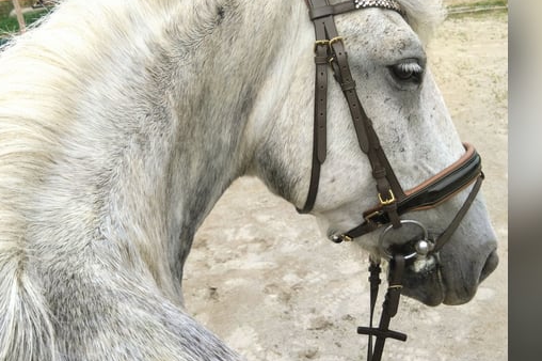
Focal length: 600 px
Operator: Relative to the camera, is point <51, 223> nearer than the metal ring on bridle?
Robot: yes
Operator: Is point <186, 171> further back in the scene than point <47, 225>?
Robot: yes
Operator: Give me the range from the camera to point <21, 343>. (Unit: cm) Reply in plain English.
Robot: Close to 56.1 centimeters.
